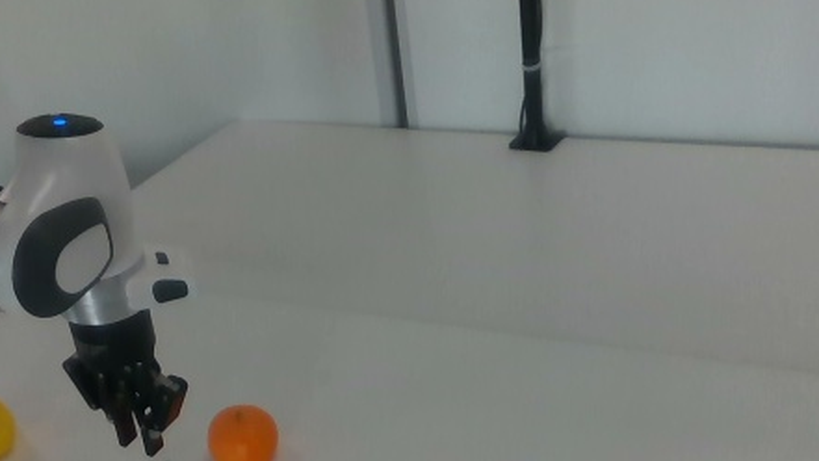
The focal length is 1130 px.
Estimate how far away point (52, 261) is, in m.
0.89
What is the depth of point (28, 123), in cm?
94.0
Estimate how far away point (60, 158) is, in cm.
91.4
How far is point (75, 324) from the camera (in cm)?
104.0
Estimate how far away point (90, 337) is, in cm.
103.6
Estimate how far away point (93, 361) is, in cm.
105.3
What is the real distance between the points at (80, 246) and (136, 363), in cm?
18.4
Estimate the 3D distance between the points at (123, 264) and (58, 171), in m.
0.11
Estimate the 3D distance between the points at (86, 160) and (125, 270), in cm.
11.2
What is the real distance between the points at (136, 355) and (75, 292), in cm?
15.2
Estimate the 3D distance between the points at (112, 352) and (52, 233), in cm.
18.1
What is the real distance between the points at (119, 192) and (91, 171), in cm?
3.9
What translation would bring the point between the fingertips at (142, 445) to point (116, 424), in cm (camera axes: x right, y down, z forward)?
-2.2, -2.2, -1.9
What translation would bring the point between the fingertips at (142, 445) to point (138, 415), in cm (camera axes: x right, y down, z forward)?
0.7, -3.2, -4.9
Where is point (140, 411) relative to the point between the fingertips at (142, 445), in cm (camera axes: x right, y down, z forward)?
1.1, -3.6, -5.9
